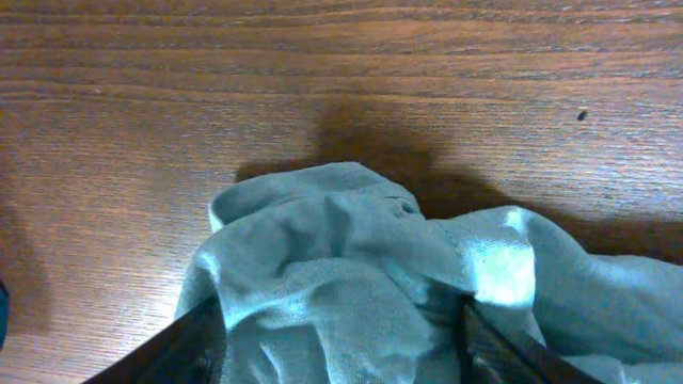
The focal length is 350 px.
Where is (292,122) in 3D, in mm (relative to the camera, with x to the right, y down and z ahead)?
(-17, -24, 120)

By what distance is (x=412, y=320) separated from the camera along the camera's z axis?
0.082 metres

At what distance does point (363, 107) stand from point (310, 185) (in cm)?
3.1

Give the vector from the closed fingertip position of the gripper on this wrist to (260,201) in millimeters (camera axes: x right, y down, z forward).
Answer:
(-25, -31, 17)

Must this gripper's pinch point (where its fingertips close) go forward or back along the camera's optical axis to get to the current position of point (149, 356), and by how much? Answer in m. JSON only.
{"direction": "back", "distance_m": 0.032}

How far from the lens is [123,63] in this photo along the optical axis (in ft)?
0.408

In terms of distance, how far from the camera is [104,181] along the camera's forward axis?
0.143m

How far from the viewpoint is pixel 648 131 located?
0.101 meters

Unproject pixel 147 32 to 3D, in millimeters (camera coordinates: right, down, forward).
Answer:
(-67, -56, 119)

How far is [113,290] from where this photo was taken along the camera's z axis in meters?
0.162

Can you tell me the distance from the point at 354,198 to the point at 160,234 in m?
0.100

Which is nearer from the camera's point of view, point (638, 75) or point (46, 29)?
point (638, 75)

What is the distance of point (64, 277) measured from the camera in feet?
0.542

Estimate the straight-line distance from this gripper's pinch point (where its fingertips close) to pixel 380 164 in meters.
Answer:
0.051

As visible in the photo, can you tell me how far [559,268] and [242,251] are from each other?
3.47 inches

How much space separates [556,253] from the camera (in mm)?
99

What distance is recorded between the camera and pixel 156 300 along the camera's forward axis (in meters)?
0.159

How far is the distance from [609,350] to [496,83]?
0.083 meters

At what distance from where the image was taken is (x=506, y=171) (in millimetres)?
112

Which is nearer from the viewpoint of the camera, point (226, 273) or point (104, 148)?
point (226, 273)

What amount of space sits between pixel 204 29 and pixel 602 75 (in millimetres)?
124

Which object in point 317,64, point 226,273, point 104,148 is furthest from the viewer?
point 104,148

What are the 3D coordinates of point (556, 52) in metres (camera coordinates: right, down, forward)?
(0.061, -0.040, 0.099)

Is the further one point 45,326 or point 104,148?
point 45,326

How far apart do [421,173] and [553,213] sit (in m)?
0.045

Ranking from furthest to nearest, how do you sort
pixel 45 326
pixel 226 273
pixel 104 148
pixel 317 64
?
pixel 45 326
pixel 104 148
pixel 317 64
pixel 226 273

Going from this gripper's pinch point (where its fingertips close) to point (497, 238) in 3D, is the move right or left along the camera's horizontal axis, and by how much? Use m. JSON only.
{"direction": "right", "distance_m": 0.039}
